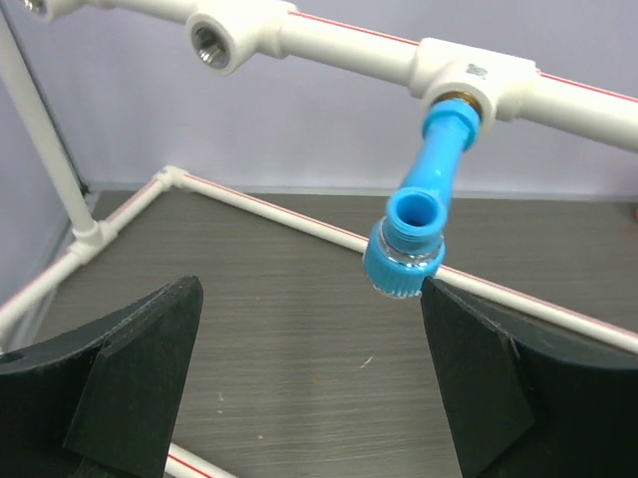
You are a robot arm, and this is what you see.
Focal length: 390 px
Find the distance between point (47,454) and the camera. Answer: Depth: 7 cm.
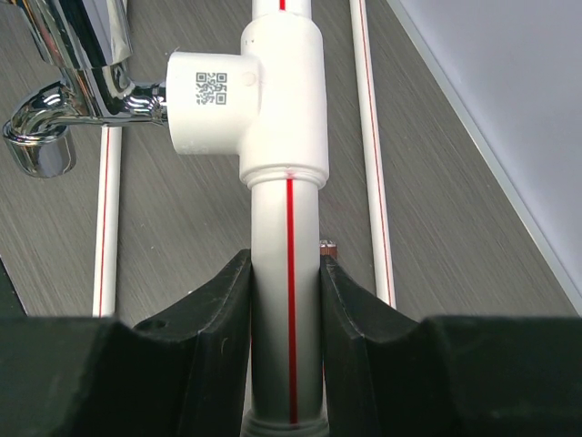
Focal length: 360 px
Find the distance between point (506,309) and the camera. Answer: Depth: 55 cm.
